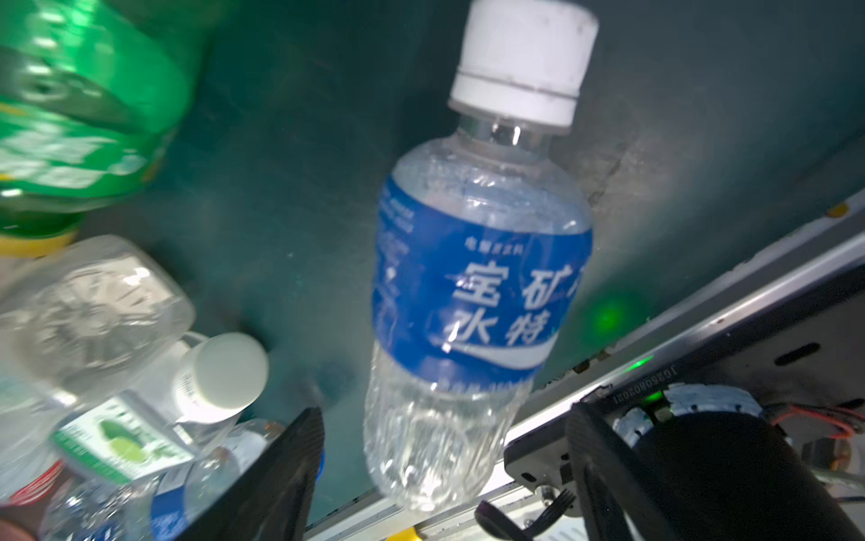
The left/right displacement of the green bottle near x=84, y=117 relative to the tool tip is 105mm to the left.
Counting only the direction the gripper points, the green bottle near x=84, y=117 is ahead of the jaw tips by 38mm.
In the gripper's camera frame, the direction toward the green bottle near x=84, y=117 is up.
